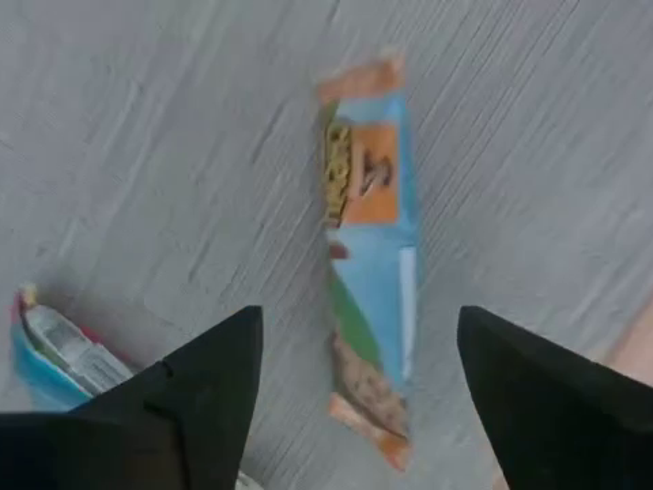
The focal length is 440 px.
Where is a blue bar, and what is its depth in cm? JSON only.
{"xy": [67, 357], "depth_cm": 18.7}
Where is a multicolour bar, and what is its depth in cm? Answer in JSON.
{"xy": [367, 306], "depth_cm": 16.5}
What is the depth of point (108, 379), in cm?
18.8
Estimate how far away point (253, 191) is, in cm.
18.0
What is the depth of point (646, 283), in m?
0.178
